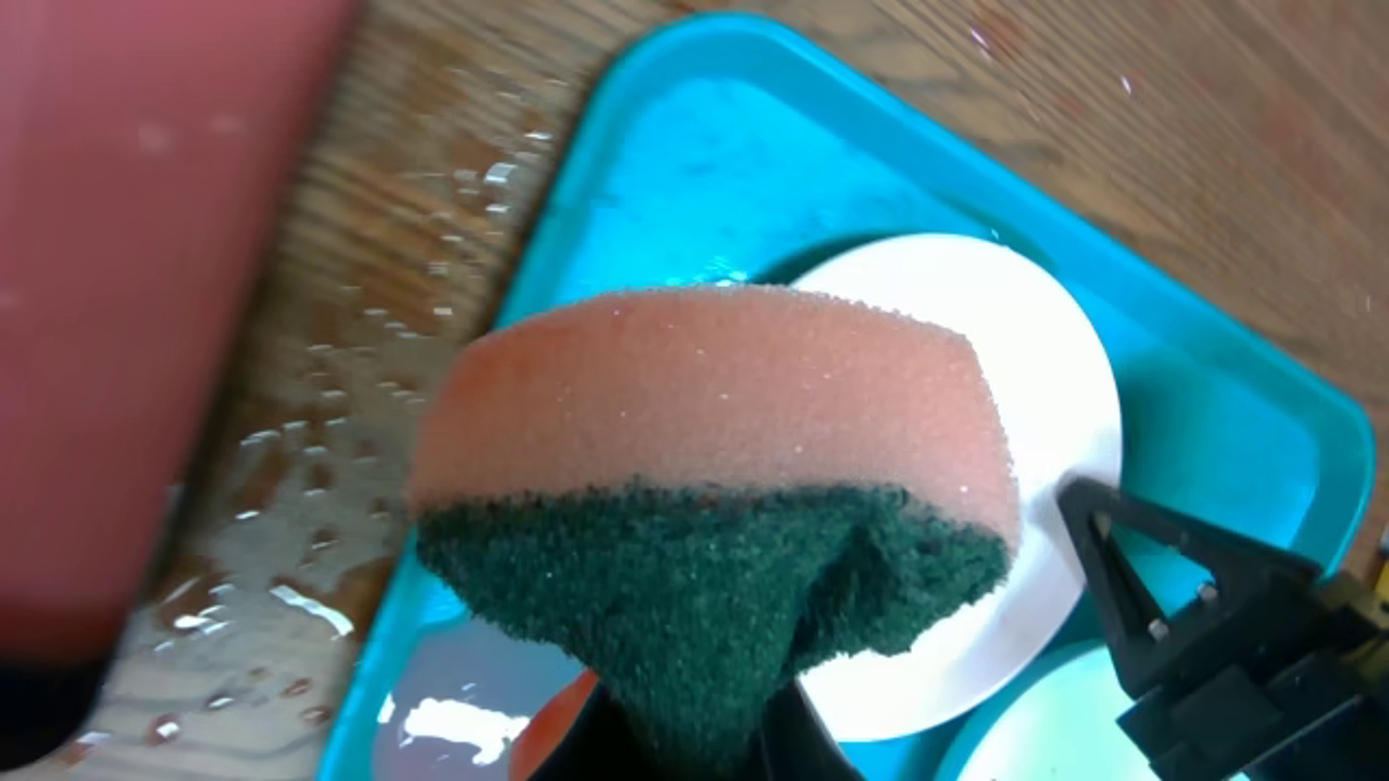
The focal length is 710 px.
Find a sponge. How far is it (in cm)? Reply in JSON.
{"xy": [717, 495], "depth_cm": 6.2}
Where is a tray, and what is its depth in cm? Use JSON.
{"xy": [749, 163], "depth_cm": 22.9}
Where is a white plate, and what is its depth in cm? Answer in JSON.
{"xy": [951, 280], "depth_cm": 25.1}
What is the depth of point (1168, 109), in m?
0.282
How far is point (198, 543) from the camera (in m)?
0.204
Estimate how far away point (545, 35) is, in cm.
20.7
